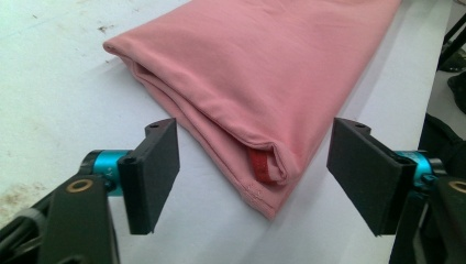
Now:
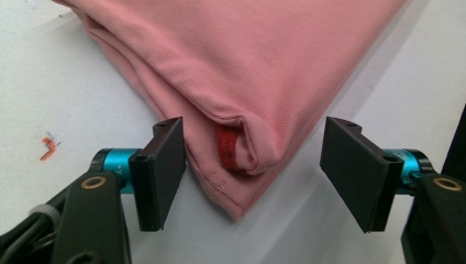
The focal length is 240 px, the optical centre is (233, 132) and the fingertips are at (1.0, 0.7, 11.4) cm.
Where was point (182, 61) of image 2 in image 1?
[218, 100]
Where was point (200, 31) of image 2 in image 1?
[229, 77]
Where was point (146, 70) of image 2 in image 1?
[190, 108]
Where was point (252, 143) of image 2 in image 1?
[281, 161]
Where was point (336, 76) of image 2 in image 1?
[332, 112]
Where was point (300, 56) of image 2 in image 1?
[303, 96]
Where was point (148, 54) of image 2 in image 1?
[192, 95]
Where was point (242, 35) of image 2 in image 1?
[260, 80]
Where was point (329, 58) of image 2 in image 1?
[325, 99]
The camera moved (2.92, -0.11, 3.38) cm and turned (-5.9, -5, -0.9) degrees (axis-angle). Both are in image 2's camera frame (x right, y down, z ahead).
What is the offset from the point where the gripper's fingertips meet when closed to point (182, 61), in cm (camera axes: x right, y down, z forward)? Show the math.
In image 1: (218, 100)
Lens distortion: small
Without the rotation = (218, 100) rotated by (5.9, 5, 0.9) degrees = (240, 74)
Shift in x = 240 − 182 = 58 px
Pixels from centre = 240 − 233 = 7 px
Depth = (focal length × move right − pixels from centre × move ahead) / shift = (240 × 2.92 − 7 × 3.38) / 58 = (700.8 − 23.66) / 58 = 677.14 / 58 = 11.7 cm
Right of the camera = (x − centre x) × depth / focal length = (182 − 233) × 11.7 / 240 = -2.5 cm
Down from the camera = (y − centre y) × depth / focal length = (61 − 132) × 11.7 / 240 = -3.5 cm
Offset = (right, down, depth) − fingertips = (-2.5, -3.5, 11.7) − (1.0, 0.7, 11.4) = (-3.5, -4.2, 0.3) cm
Between the fingers? no
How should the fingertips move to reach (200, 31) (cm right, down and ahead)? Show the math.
In image 1: (229, 77)
Lens distortion: small
Without the rotation = (229, 77) rotated by (5.9, 5, 0.9) degrees = (251, 50)
Shift in x = 251 − 200 = 51 px
Pixels from centre = 251 − 233 = 18 px
Depth = (focal length × move right − pixels from centre × move ahead) / shift = (240 × 2.92 − 18 × 3.38) / 51 = (700.8 − 60.84) / 51 = 639.96 / 51 = 12.5 cm
Right of the camera = (x − centre x) × depth / focal length = (200 − 233) × 12.5 / 240 = -1.7 cm
Down from the camera = (y − centre y) × depth / focal length = (31 − 132) × 12.5 / 240 = -5.3 cm
Offset = (right, down, depth) − fingertips = (-1.7, -5.3, 12.5) − (1.0, 0.7, 11.4) = (-2.7, -6.0, 1.1) cm
Between the fingers? no
